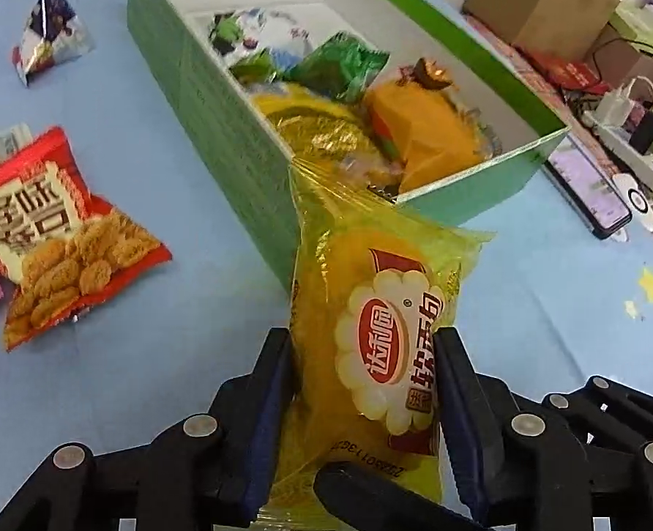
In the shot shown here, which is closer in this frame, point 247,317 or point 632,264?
point 247,317

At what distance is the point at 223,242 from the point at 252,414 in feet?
0.491

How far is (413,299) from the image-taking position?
4.28 inches

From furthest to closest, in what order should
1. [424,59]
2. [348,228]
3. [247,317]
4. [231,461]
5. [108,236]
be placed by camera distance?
1. [424,59]
2. [247,317]
3. [108,236]
4. [348,228]
5. [231,461]

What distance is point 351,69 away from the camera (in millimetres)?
229

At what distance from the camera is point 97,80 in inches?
10.37

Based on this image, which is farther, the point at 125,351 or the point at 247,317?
the point at 247,317

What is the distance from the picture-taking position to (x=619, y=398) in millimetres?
126

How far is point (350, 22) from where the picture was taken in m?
0.388

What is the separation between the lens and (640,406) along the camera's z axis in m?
0.123

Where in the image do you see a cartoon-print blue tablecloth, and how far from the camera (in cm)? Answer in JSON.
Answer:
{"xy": [81, 387], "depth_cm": 16.8}

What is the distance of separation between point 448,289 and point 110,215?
14.4 cm

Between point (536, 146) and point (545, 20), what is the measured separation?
0.597 meters

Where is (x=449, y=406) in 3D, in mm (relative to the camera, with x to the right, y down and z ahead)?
(27, 32, 94)

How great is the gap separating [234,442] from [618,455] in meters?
0.075

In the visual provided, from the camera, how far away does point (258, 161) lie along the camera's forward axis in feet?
0.636

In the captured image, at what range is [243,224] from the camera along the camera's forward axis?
235 mm

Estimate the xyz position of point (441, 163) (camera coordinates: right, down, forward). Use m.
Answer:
(0.063, -0.056, 0.237)
